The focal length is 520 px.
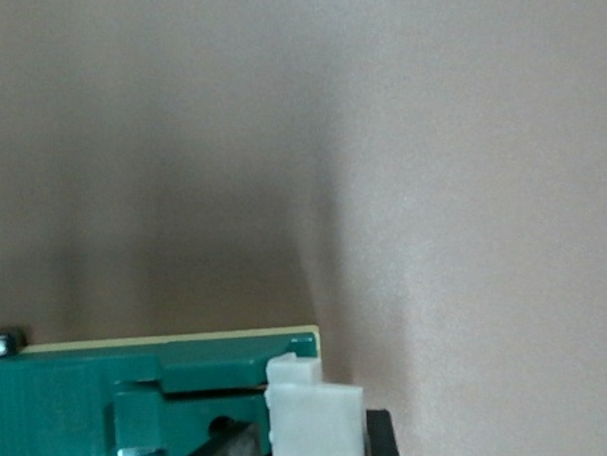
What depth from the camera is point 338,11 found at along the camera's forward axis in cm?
20.5

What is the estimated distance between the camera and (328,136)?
0.202 meters

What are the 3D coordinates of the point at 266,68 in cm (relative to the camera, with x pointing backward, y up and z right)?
(-20.4, 6.1, -1.4)

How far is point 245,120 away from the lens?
203mm

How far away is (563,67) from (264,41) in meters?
0.120

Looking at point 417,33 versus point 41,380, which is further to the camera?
point 417,33

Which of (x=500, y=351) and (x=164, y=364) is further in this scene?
(x=500, y=351)

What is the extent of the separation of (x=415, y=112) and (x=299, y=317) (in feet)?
0.302

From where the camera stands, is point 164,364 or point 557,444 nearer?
point 164,364

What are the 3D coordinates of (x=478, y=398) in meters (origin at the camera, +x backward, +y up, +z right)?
(-0.197, -0.068, 0.070)

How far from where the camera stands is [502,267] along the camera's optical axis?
19.9cm

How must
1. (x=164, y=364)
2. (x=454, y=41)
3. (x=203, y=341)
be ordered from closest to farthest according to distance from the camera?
(x=164, y=364) < (x=203, y=341) < (x=454, y=41)

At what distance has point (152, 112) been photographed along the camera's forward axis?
20.3cm

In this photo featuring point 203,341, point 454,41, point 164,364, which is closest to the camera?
point 164,364

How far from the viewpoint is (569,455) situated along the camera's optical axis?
19.5 cm

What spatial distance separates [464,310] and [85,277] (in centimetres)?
14.7

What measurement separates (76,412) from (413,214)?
137 millimetres

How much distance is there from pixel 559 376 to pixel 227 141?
0.162 m

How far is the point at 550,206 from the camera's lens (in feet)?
0.659

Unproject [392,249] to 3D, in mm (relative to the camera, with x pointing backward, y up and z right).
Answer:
(-200, -8, 35)

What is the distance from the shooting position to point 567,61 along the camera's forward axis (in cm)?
20.4

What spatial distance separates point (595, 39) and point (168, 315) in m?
0.203

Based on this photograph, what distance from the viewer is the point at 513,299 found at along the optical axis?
199 mm
